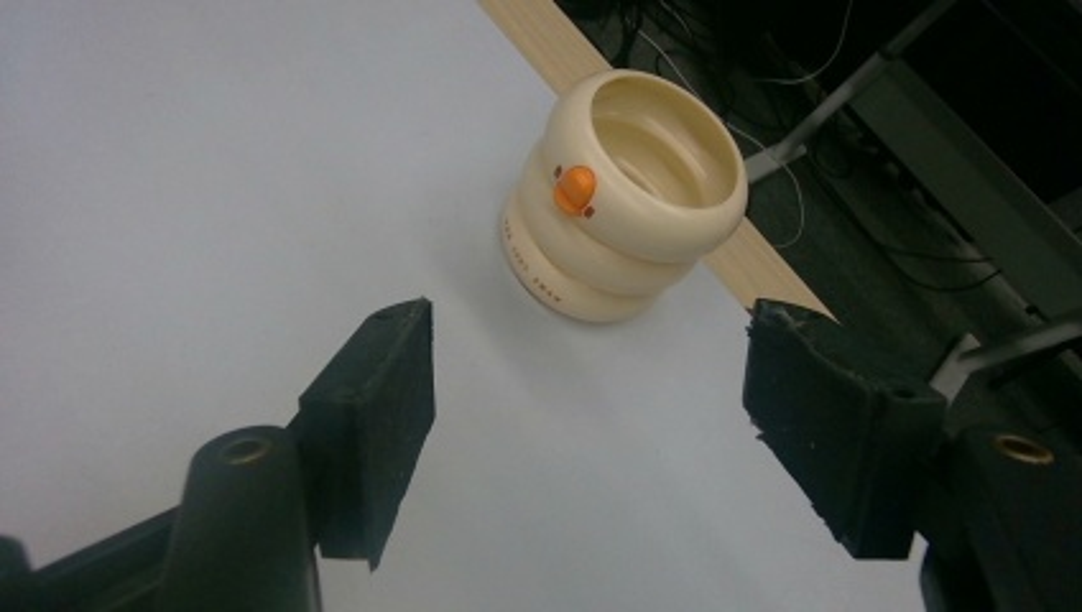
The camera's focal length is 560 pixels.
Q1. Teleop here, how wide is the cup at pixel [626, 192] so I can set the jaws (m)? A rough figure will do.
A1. About 0.09 metres

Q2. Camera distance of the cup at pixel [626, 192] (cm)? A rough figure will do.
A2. About 23 centimetres

